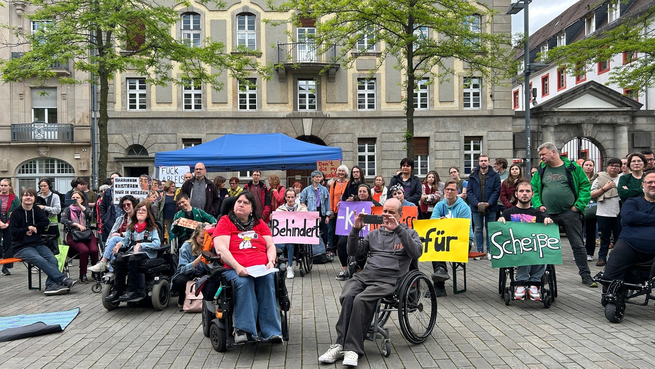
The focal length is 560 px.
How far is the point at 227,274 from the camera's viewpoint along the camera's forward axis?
18.7 ft

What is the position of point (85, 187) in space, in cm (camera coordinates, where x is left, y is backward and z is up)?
(557, -1280, -7)

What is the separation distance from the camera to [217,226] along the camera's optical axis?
5980 millimetres

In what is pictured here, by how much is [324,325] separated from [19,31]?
16.8 meters

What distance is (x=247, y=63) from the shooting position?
1866 centimetres

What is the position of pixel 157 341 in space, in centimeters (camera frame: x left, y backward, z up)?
(188, -615, -174)

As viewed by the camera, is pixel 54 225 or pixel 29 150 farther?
pixel 29 150

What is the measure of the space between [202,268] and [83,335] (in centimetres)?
177

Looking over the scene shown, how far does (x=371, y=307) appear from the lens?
5297 mm

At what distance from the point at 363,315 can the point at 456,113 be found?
81.5 feet

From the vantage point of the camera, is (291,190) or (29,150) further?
(29,150)

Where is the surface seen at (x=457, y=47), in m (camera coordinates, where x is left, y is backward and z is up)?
(-3.85, -16.48, 4.07)

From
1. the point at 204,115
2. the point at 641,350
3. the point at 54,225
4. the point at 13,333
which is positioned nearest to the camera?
the point at 641,350

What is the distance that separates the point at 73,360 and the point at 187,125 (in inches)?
912

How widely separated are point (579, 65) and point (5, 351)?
19668 millimetres

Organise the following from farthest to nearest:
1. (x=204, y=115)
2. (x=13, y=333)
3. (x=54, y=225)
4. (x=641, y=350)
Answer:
(x=204, y=115) > (x=54, y=225) > (x=13, y=333) > (x=641, y=350)

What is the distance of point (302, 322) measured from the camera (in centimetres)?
685

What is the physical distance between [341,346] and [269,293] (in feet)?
2.99

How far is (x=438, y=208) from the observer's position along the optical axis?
8.60m

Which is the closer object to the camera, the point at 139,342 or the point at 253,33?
the point at 139,342

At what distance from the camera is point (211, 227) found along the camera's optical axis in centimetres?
693

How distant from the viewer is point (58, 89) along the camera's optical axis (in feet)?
95.0

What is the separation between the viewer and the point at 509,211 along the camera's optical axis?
7.88m
